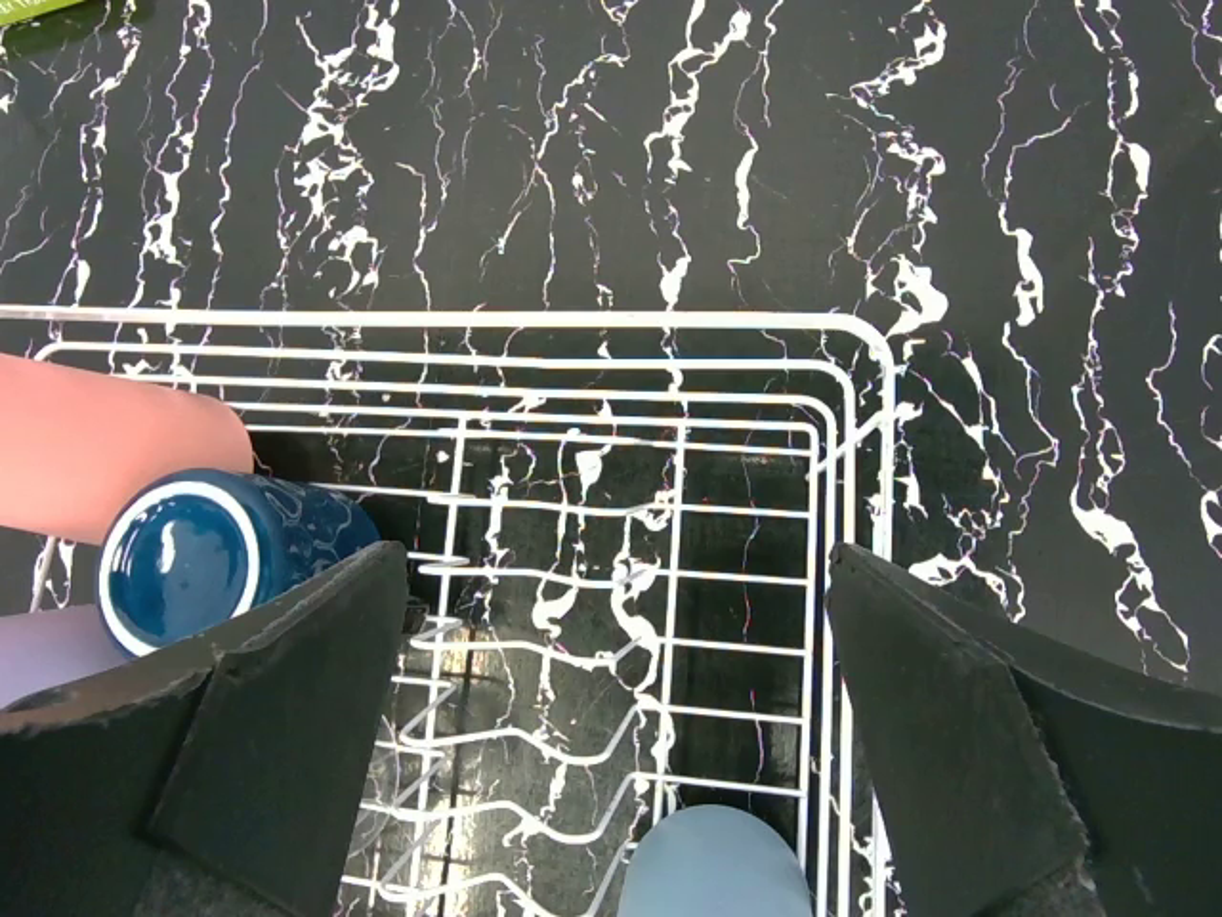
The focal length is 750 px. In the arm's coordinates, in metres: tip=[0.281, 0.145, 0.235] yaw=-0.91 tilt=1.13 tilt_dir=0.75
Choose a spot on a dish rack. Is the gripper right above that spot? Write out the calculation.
Dish rack: pixel (592, 482)
Where the gripper would land: (698, 621)
Offset right in the image: about -0.052 m
Offset up in the image: about 0.071 m
Image right, in the arm's axes = (cos(yaw), sin(yaw)) = (cos(-0.91), sin(-0.91)) = (0.614, -0.790)
Image up, in the arm's axes = (-sin(yaw), cos(yaw)) = (0.790, 0.614)
Move = offset right * image right + offset up * image up = -0.052 * (0.614, -0.790) + 0.071 * (0.790, 0.614) = (0.024, 0.085) m
New position = tip + move = (0.281, 0.145) + (0.024, 0.085) = (0.305, 0.230) m
Length of the move = sqrt(0.024^2 + 0.085^2) = 0.088 m
Lined up (within 0.02 m)? 0.088 >= 0.02, so no
